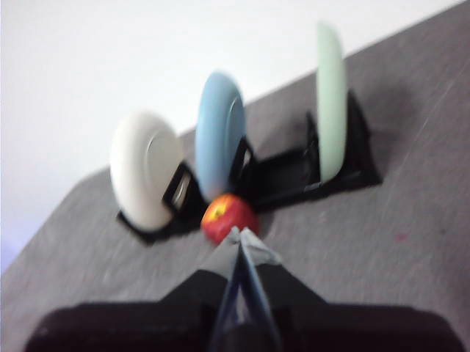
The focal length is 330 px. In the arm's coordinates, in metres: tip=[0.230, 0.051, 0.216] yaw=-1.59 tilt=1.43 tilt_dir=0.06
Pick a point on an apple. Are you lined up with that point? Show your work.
Apple: pixel (227, 217)
Going straight down, the gripper lands: below the picture
Error right in the picture ≈ -0.091 m
Error up in the picture ≈ 0.223 m
Picture right, in the arm's axes = (cos(yaw), sin(yaw)) = (cos(-1.59), sin(-1.59)) = (-0.019, -1.000)
Picture up, in the arm's axes = (-sin(yaw), cos(yaw)) = (1.000, -0.019)
Move = error right * picture right + error up * picture up = -0.091 * (-0.019, -1.000) + 0.223 * (1.000, -0.019) = (0.225, 0.087) m
New position = tip + move = (0.230, 0.051) + (0.225, 0.087) = (0.455, 0.138) m
Length of the move = sqrt(0.225^2 + 0.087^2) = 0.241 m
Lined up (within 0.02 m)? 0.241 >= 0.02, so no
